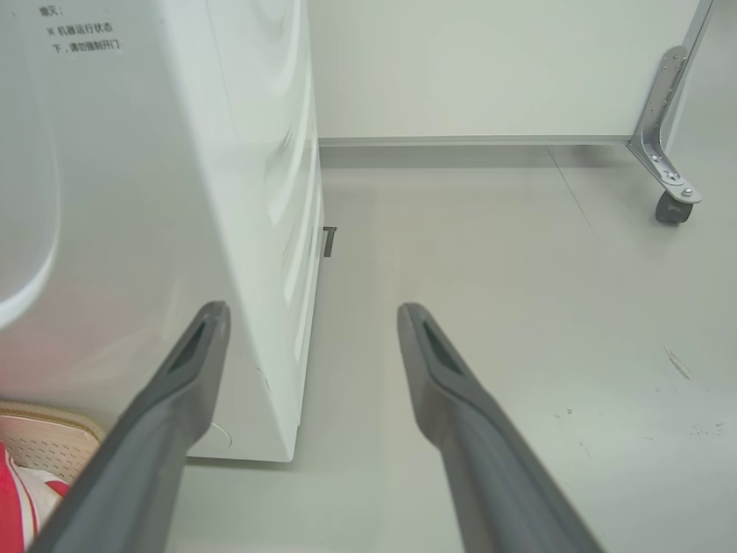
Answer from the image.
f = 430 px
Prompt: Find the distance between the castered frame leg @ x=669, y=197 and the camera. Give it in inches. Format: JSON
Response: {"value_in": 29.5}

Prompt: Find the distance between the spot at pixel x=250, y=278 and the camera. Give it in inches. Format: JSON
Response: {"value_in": 10.2}

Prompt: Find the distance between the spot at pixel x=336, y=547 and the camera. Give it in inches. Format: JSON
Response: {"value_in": 15.5}

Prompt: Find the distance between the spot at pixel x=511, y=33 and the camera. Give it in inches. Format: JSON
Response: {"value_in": 27.8}

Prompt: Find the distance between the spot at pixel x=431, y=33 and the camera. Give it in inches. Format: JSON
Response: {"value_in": 27.6}

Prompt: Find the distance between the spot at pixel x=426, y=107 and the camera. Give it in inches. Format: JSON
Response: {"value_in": 31.1}

